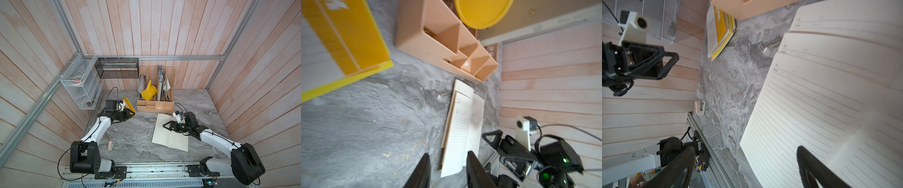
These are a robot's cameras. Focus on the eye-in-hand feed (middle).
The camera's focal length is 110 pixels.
**Question:** Where does the closed yellow notebook near column 346, row 40 sit laterally compared with the fingertips (mm)?
**Answer:** Measured left/right from the fingertips, the closed yellow notebook near column 346, row 40 sits 125 millimeters left.

**Question:** How far in the gripper's pointing direction does the closed yellow notebook near column 346, row 40 lie beyond the fingertips (mm)?
**Answer:** The forward distance from the fingertips along the tool axis to the closed yellow notebook near column 346, row 40 is 81 millimeters.

